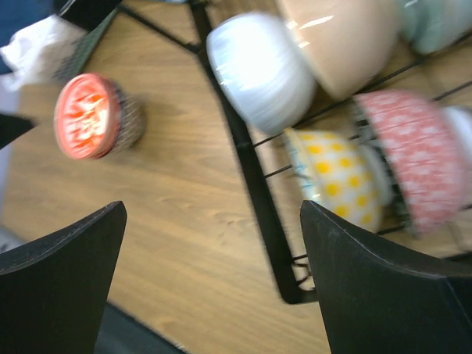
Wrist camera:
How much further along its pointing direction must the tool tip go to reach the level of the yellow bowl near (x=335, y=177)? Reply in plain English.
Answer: Approx. 1.8 in.
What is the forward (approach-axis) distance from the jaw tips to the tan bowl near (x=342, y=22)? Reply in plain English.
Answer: 5.3 in in the pointing direction.
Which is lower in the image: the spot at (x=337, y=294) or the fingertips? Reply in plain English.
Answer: The spot at (x=337, y=294) is lower in the image.
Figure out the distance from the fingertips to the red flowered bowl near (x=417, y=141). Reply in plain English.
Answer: 5.1 in in a straight line.
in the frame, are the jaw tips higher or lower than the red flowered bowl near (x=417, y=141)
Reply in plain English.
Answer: The jaw tips are lower in the frame.
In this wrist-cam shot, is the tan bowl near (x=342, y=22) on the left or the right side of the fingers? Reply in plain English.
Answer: That's right.
